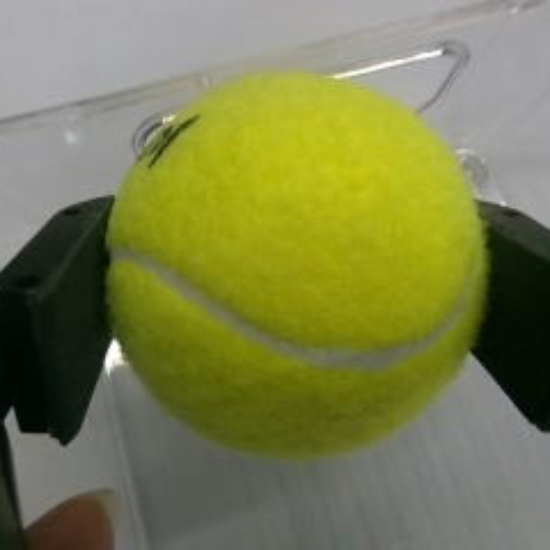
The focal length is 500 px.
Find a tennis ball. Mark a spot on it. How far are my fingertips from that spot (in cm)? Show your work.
Where the fingertips would meet: pixel (274, 253), depth ≈ 10.8 cm
Tennis ball: pixel (296, 271), depth ≈ 7.3 cm
Forward = object depth - fingertip depth = 7.3 - 10.8 = -3.5 cm
Right of the fingertips ≈ 0.2 cm
Down from the fingertips ≈ 0.4 cm
Total distance = √(forward² + right² + down²) = √((-3.5)² + 0.2² + 0.4²) = 3.5 cm
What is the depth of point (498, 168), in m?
0.180
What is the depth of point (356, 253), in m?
0.074
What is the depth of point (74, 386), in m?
0.084
